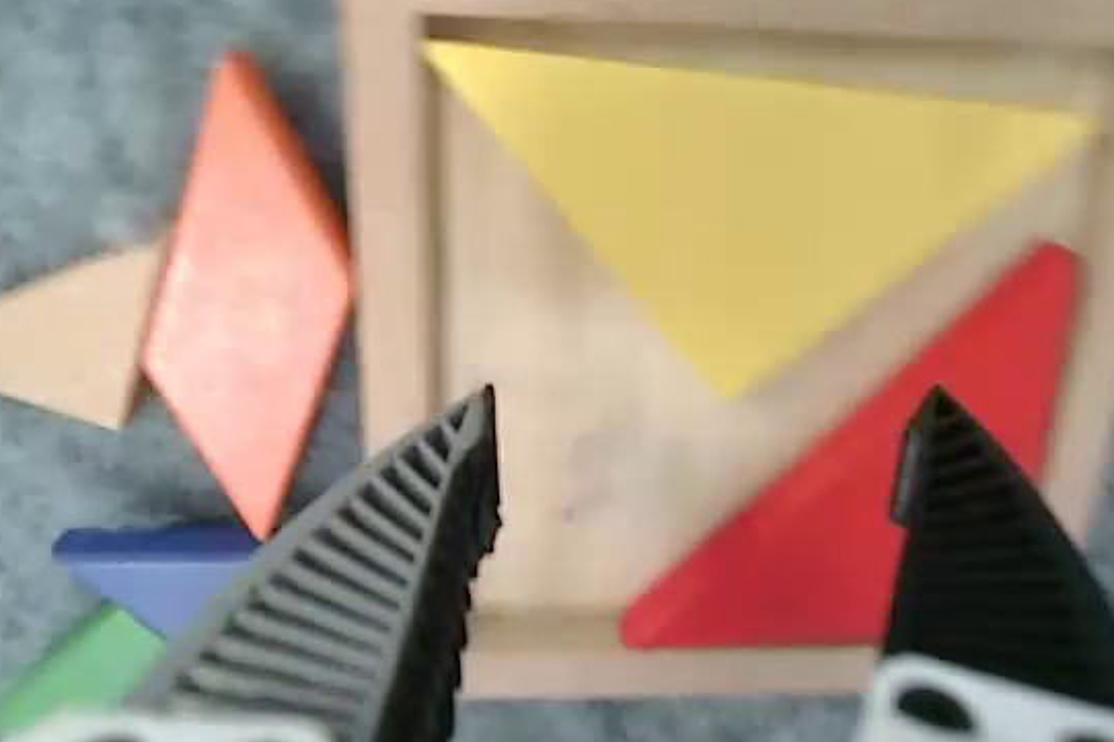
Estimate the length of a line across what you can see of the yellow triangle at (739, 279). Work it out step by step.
Actual span ≈ 5.0 cm
Endpoints: (727, 396), (761, 77)
Span in pixels = √((761 - 727)² + (396 - 77)²) = 321 px
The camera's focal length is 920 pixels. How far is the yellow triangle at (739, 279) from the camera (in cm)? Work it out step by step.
Distance = focal length · actual span / span in pixels = 920 · 5.0 / 321 = 14.3 cm
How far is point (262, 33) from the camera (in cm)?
13.1
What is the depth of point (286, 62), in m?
0.133
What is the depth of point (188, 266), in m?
0.134
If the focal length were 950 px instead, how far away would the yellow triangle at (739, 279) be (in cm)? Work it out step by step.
Distance = focal length · actual span / span in pixels = 950 · 5.0 / 321 = 14.8 cm
